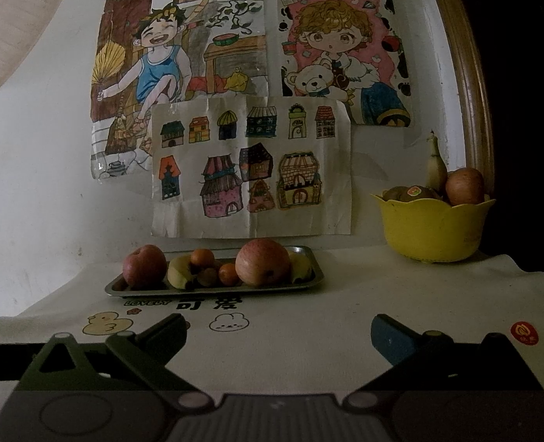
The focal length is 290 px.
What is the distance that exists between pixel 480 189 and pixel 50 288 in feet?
2.921

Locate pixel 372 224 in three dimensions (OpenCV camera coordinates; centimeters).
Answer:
(19.5, 0.5, 54.0)

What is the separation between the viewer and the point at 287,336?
0.247 m

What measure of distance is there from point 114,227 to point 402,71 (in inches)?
26.56

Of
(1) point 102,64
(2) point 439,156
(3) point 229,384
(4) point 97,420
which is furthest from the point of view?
(1) point 102,64

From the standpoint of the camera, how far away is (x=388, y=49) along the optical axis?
494 millimetres

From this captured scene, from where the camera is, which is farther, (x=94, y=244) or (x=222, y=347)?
(x=94, y=244)

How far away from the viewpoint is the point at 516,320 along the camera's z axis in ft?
0.651

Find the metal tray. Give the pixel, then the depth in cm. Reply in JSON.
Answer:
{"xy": [307, 284], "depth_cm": 34.1}

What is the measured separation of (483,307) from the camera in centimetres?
24.0

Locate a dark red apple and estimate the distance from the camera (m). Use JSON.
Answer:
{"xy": [144, 265], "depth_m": 0.377}

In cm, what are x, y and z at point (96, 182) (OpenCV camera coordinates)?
(-36.4, -8.7, 51.8)

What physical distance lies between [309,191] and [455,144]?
0.331m

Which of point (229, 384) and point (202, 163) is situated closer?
point (229, 384)

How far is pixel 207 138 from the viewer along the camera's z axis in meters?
0.510

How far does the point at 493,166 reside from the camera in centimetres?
38.8

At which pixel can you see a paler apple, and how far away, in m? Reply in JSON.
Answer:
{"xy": [262, 262], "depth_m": 0.337}

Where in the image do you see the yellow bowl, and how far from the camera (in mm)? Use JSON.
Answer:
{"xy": [434, 226], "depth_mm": 354}

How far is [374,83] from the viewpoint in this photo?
0.505 metres

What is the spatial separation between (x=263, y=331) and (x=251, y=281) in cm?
9.0

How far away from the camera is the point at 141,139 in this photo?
510mm
